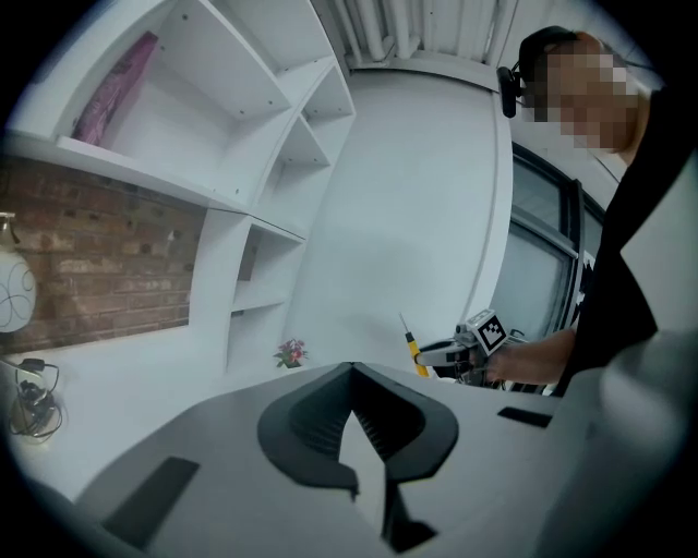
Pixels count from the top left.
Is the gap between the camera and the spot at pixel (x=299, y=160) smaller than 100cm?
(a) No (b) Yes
b
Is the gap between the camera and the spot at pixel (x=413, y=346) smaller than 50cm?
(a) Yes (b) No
a
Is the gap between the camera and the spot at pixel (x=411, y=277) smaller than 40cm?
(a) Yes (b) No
b
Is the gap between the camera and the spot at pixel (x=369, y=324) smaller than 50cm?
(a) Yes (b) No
b
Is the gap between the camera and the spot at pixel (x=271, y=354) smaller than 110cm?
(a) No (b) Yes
b
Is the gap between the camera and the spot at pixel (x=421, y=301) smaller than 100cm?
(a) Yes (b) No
a
